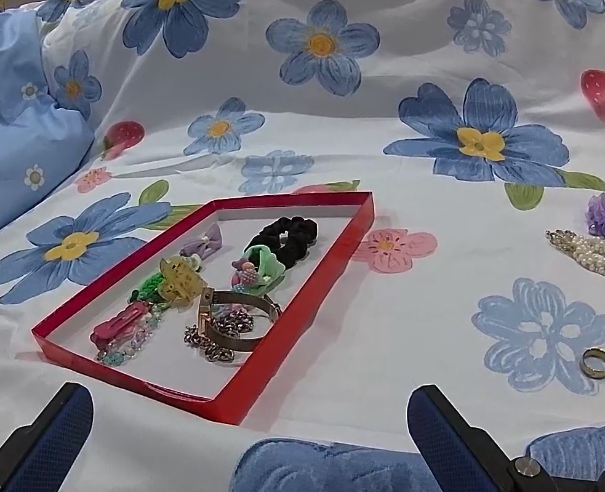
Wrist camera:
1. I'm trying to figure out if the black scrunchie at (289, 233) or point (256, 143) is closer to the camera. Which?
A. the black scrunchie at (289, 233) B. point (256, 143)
A.
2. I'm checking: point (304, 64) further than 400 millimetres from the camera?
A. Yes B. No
A.
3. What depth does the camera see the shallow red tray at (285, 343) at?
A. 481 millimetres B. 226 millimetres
B.
